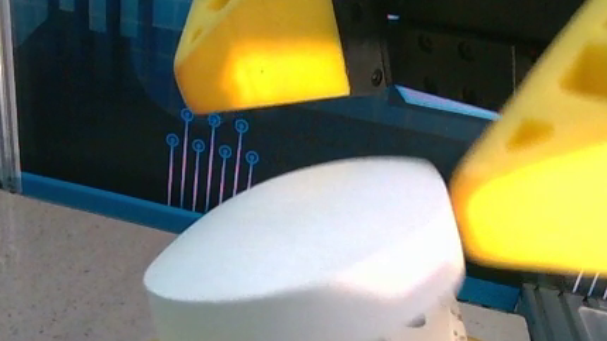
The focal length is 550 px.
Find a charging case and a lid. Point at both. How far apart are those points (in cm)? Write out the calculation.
Charging case: at (312, 334), depth ≈ 5.3 cm
Lid: at (305, 269), depth ≈ 5.5 cm
Offset in the image plane ≈ 0.6 cm
Depth offset = 5.5 - 5.3 = 0.2 cm
Straight-line distance = sqrt(offset in the image plane^2 + depth offset^2) = sqrt(0.6^2 + 0.2^2) = 0.6 cm
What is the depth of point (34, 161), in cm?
78.5
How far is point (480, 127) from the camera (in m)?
0.63
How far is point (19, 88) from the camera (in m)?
0.74
